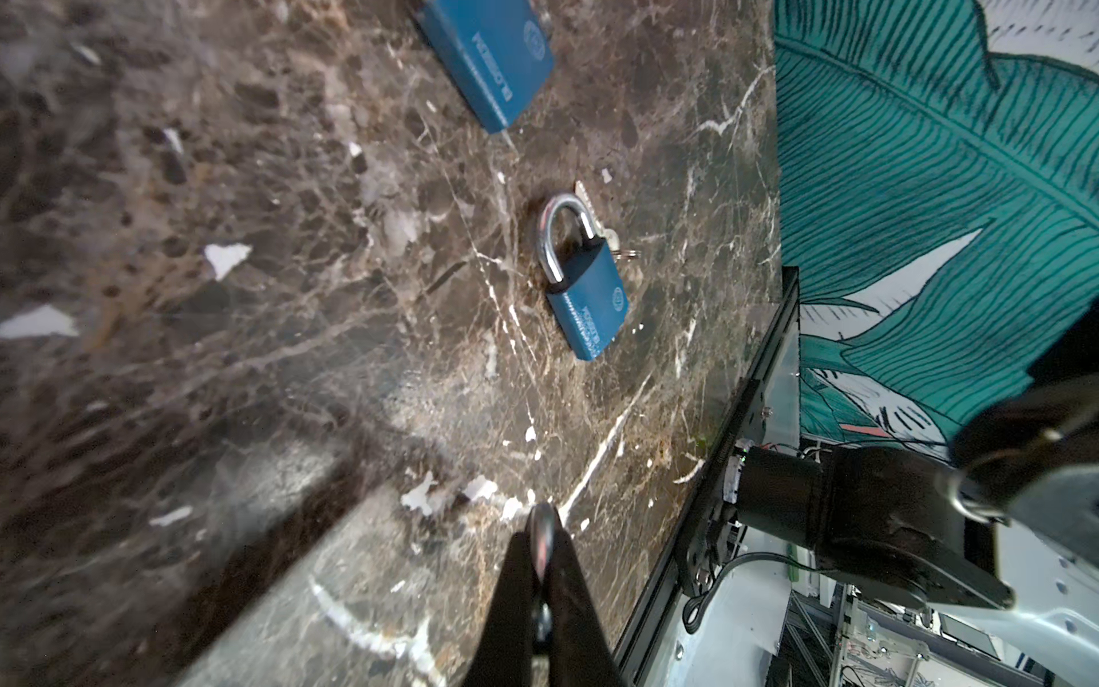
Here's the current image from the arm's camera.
Input: Give an estimate of the overall length of the padlock. I need it in cm. Answer in JSON.
Output: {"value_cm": 6.1}
Input: Let me know the depth of the padlock. I need it in cm. Answer in JSON.
Output: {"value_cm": 15.3}
